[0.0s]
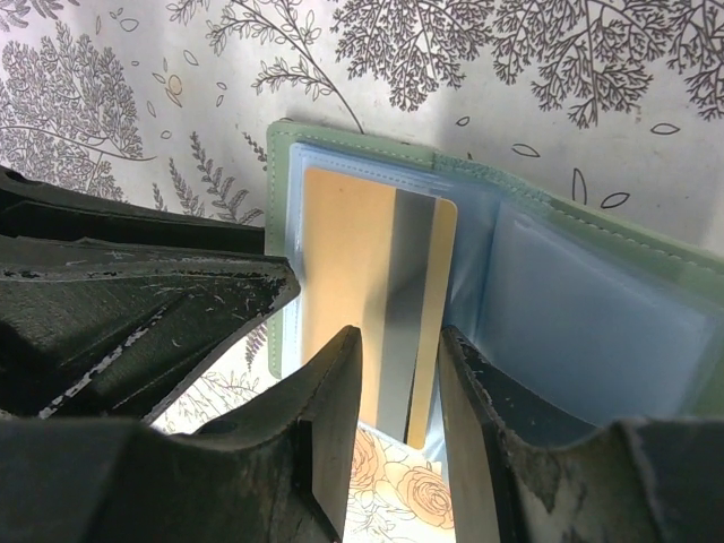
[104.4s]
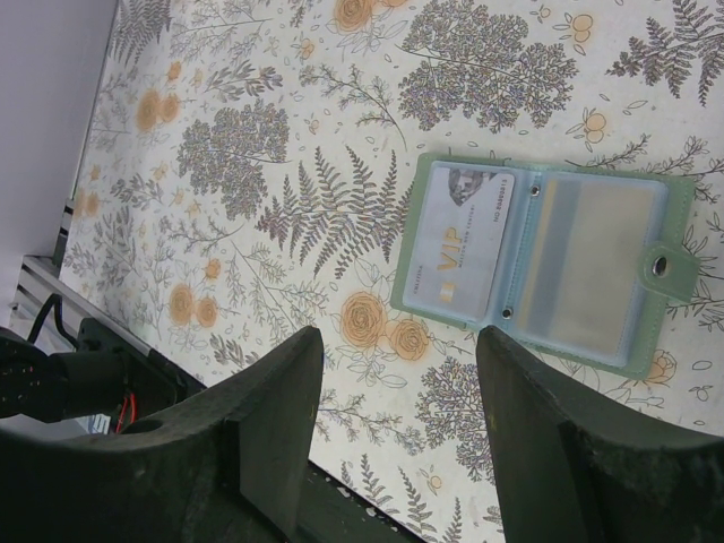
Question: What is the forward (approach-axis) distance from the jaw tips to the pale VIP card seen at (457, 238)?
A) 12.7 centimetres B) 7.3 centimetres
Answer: A)

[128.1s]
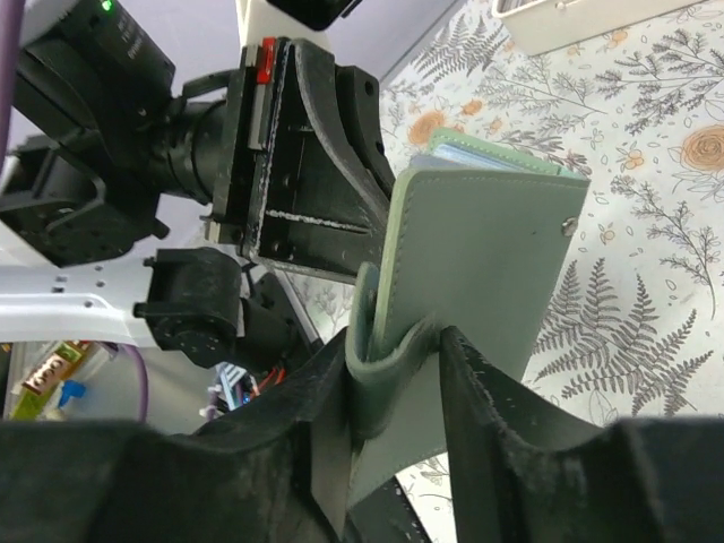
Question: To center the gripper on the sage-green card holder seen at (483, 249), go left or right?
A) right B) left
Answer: A)

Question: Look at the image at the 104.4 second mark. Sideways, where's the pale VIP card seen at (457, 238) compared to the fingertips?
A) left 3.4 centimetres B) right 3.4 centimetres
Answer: B)

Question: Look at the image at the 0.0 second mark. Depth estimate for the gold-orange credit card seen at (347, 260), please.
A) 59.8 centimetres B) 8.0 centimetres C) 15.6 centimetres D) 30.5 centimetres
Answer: C)

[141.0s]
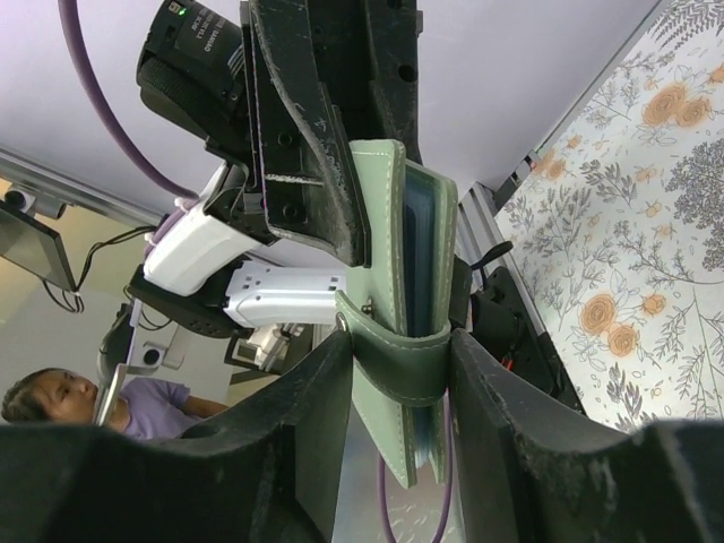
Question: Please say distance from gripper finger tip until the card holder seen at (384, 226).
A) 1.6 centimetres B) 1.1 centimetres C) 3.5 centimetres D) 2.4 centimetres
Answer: C)

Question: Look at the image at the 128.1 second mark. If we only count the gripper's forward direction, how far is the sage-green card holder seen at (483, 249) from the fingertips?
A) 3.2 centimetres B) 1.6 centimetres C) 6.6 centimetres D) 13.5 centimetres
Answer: B)

